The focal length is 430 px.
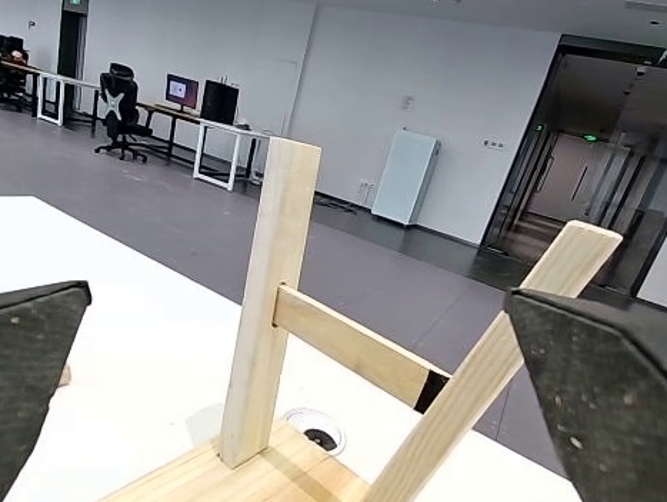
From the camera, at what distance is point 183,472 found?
0.869 feet

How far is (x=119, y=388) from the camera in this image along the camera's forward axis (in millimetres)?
348

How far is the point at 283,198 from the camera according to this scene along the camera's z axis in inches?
10.15

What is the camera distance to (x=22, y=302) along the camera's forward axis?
6.8 centimetres

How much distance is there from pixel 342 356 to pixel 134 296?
1.161 feet

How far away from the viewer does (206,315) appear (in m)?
0.52

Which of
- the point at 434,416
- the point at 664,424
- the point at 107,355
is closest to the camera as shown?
the point at 664,424

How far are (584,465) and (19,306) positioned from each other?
3.78 inches

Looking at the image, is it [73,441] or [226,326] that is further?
[226,326]

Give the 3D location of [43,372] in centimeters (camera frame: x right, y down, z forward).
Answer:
(-5.2, 2.2, 7.4)

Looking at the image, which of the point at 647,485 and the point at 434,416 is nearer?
the point at 647,485

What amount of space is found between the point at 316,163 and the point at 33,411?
0.719 feet

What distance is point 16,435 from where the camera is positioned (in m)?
0.07

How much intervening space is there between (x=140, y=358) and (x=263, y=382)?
0.585 ft

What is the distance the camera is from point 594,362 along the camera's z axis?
0.07 m

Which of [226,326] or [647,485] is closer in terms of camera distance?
[647,485]

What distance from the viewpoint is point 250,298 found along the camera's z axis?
27.2 cm

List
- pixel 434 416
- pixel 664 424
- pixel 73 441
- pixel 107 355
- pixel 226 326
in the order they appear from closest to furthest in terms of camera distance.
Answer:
1. pixel 664 424
2. pixel 434 416
3. pixel 73 441
4. pixel 107 355
5. pixel 226 326

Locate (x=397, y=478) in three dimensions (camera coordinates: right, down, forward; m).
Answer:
(0.033, 0.118, 0.226)

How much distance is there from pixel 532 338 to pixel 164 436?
30.1cm

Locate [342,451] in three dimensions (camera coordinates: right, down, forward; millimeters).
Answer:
(7, 165, 354)

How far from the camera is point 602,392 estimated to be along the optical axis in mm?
70

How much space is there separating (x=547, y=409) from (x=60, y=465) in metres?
0.30
